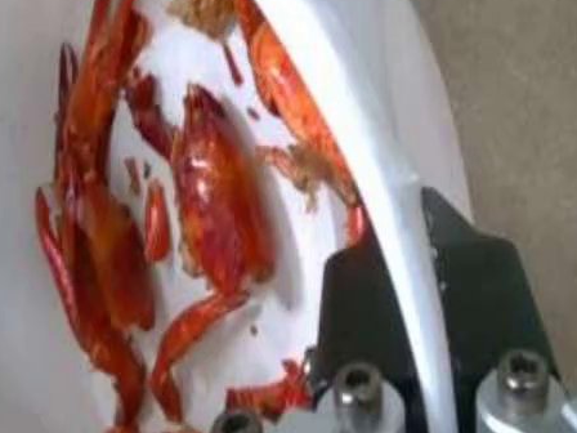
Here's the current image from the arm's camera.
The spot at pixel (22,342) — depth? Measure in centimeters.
23.7 centimetres.
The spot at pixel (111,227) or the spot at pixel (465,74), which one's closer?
The spot at pixel (111,227).
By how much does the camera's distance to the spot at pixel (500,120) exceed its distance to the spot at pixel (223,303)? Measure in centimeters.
61.2 centimetres.
